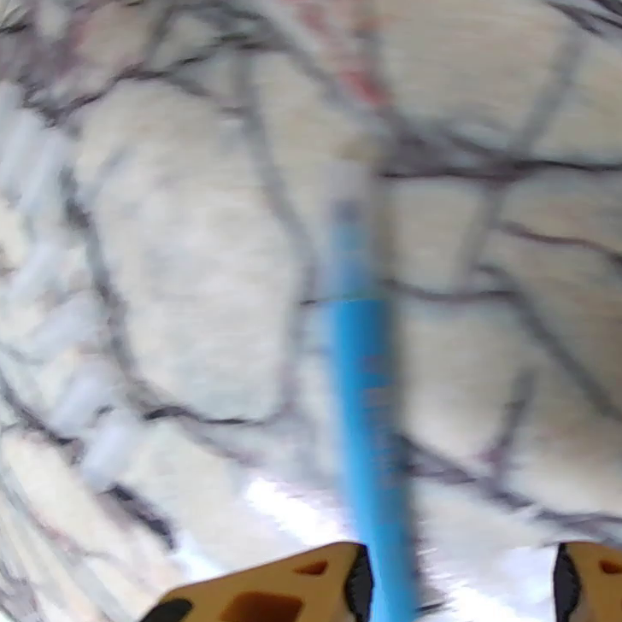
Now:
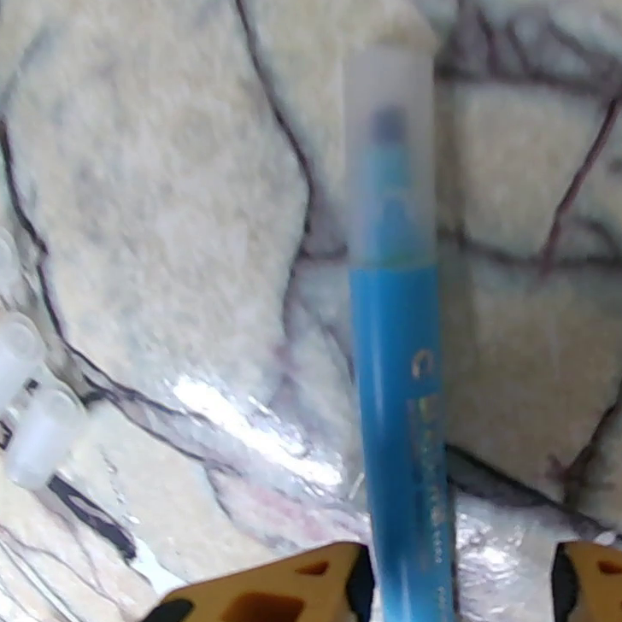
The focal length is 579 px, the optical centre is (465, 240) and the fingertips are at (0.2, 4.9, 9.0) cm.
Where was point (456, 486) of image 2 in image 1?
[407, 467]
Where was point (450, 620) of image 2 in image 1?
[409, 587]
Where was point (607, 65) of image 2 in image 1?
[492, 158]
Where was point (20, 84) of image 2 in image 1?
[104, 189]
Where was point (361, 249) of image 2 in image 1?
[333, 295]
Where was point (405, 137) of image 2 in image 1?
[356, 218]
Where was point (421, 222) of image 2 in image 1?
[369, 275]
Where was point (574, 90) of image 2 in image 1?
[471, 178]
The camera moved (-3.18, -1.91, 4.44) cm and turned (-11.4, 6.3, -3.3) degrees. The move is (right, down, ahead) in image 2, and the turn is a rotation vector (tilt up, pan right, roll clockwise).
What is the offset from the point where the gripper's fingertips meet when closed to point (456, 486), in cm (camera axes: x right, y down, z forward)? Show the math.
In image 1: (407, 467)
Lens distortion: small
Without the rotation = (407, 467) rotated by (11.4, -6.3, 3.3) degrees = (337, 340)
Parallax in y = 340 - 486 = -146 px
Pixels from centre = 340 - 240 = 100 px
Depth = (focal length × move down - pixels from centre × move ahead) / parallax = (579 × (-1.91) - 100 × 4.44) / (-146) = (-1105.89 - 444) / (-146) = -1549.89 / (-146) = 10.6 cm
Right of the camera ≈ -0.2 cm
Down from the camera ≈ 4.8 cm
From the fingertips = (right, down, depth) - fingertips = (-0.2, 4.8, 10.6) - (0.2, 4.9, 9.0) = (-0.4, -0.1, 1.6) cm
Between the fingers? maybe
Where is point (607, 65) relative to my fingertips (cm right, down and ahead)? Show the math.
In image 1: (492, 158)
Lens distortion: small
Without the rotation = (492, 158) rotated by (11.4, -6.3, 3.3) degrees = (436, 35)
Parallax in x = 436 - 607 = -171 px
Pixels from centre = 436 - 465 = -29 px
Depth = (focal length × move right - pixels from centre × move ahead) / parallax = (579 × (-3.18) - (-29) × 4.44) / (-171) = (-1841.22 - (-128.76)) / (-171) = -1712.46 / (-171) = 10.0 cm
Right of the camera ≈ 2.6 cm
Down from the camera ≈ -3.2 cm
From the fingertips = (right, down, depth) - fingertips = (2.6, -3.2, 10.0) - (0.2, 4.9, 9.0) = (2.4, -8.1, 1.0) cm
Between the fingers? no
